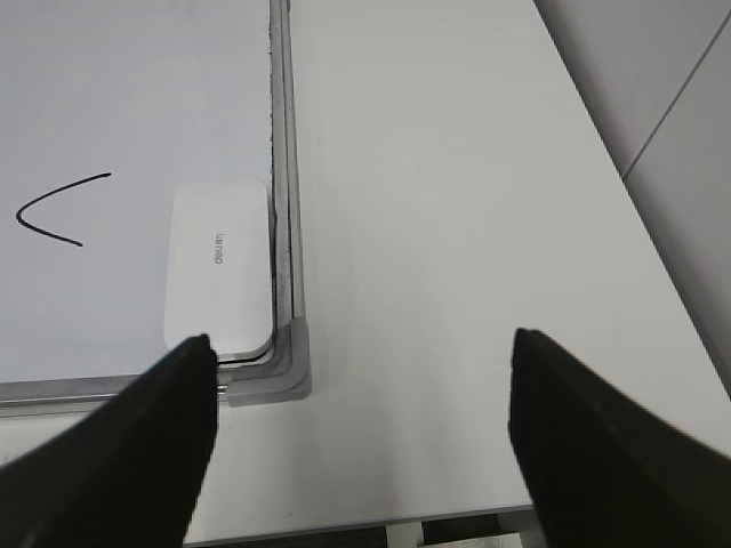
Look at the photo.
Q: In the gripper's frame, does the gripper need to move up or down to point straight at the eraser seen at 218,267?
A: It's down in the gripper's frame.
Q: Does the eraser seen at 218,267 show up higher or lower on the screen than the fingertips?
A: The eraser seen at 218,267 is higher in the picture.
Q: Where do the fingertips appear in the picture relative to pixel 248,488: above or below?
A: The fingertips appear above pixel 248,488 in the picture.
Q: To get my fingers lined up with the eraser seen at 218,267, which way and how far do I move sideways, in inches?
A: Probably 3.2 in left.
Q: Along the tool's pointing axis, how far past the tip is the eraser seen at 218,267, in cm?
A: That'd be 20.3 cm.
